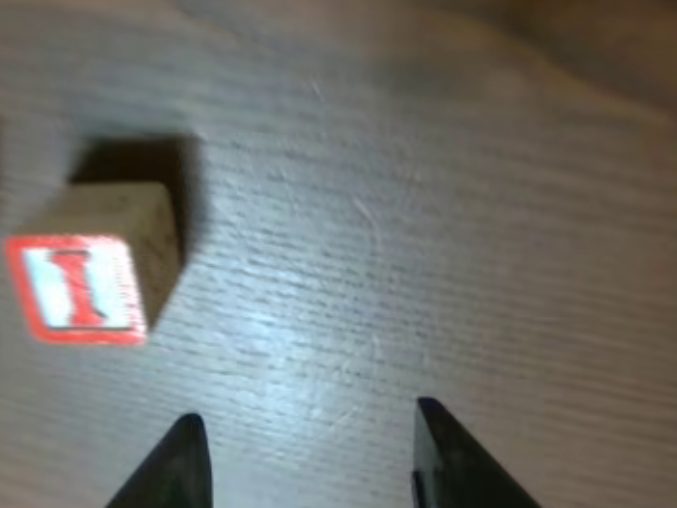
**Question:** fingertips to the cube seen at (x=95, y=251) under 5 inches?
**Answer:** Yes.

